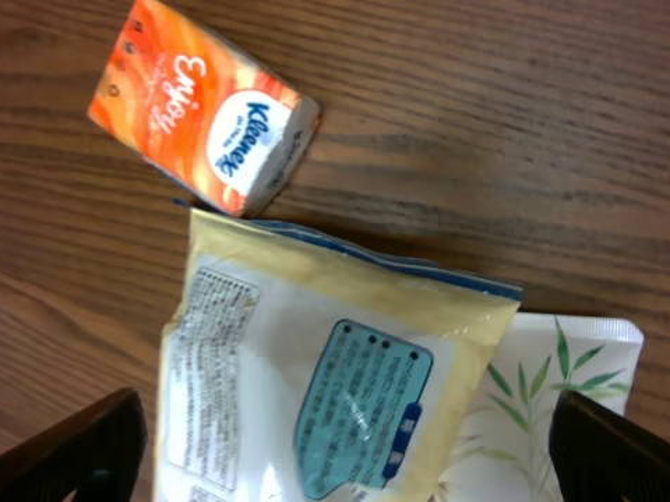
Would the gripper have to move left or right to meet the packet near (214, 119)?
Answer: left
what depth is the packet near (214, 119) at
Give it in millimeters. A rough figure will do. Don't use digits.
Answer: one hundred fifty-seven millimetres
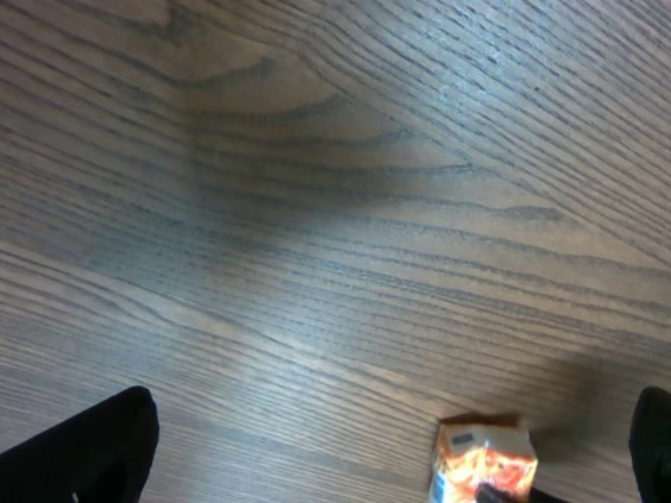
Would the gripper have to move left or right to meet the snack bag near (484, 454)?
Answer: right
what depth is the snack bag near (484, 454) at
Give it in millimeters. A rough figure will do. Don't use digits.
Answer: two hundred fifty-seven millimetres
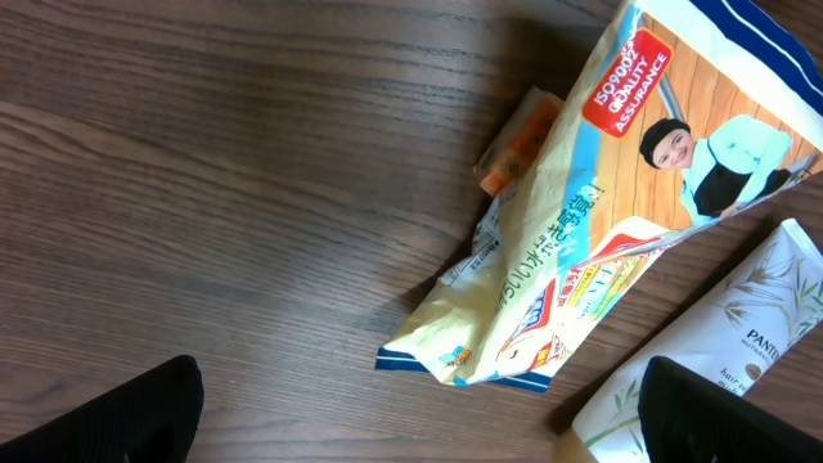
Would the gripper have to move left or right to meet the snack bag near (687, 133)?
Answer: right
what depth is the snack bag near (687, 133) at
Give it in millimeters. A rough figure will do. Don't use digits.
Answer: one hundred forty millimetres
